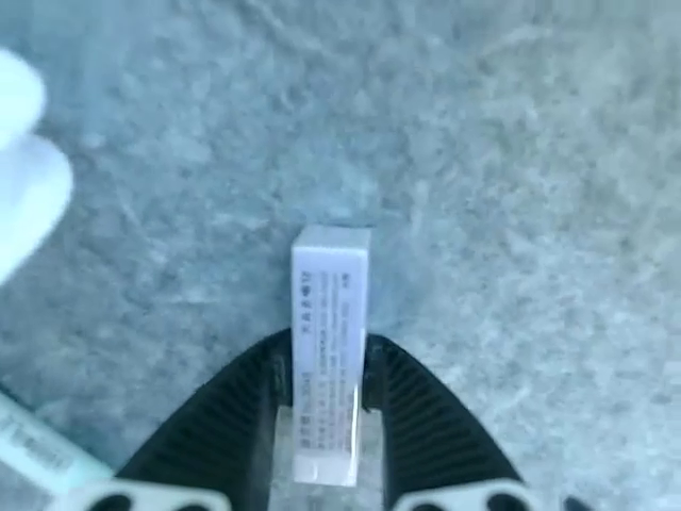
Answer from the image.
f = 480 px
depth of the spot at (x=65, y=152)
Tell me briefly. -> 105 mm or so.
Give a pixel on the white eraser, and its distance along the optical axis in mm. Don't guess: give "n/a" if it isn't shown. -> (x=331, y=341), 105 mm
From the camera, how far is the spot at (x=362, y=159)? Answer in a sentence. -> The camera is 105 mm from the spot at (x=362, y=159).
